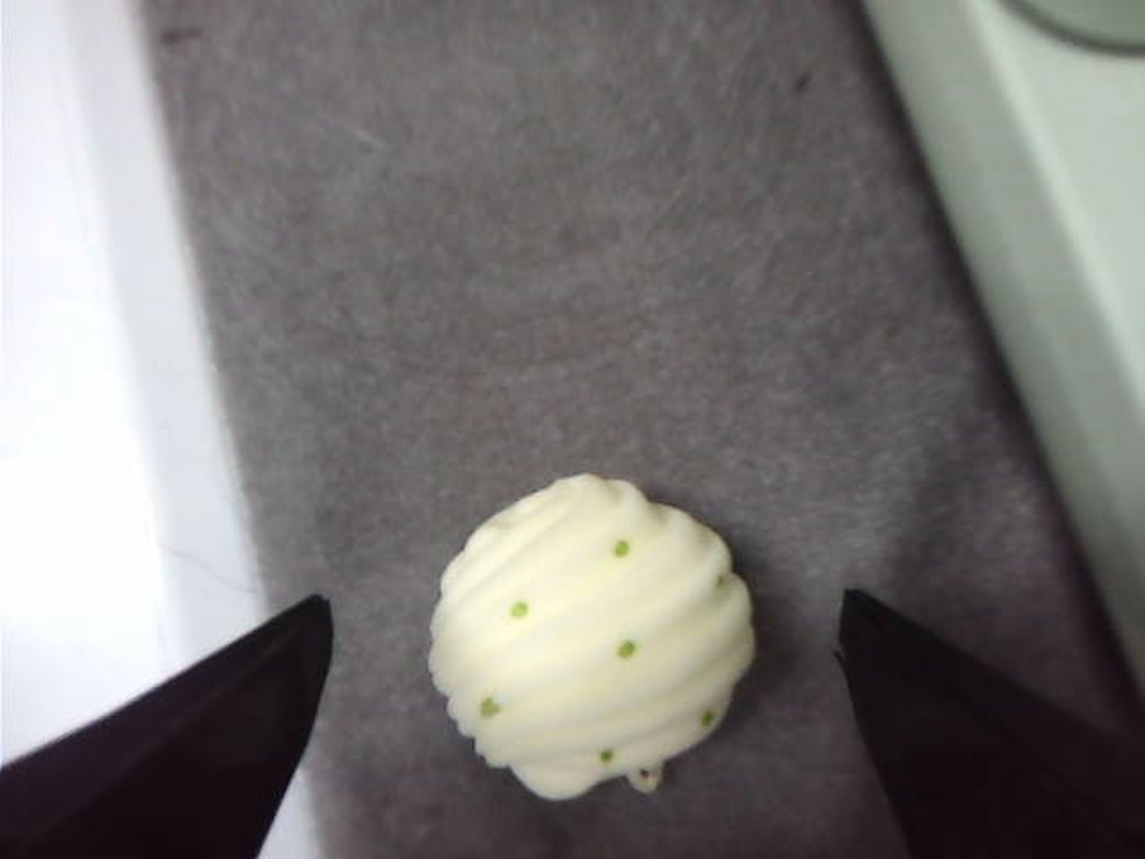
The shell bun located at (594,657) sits 13 centimeters from the camera.
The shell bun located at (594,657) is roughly 5 centimeters across.
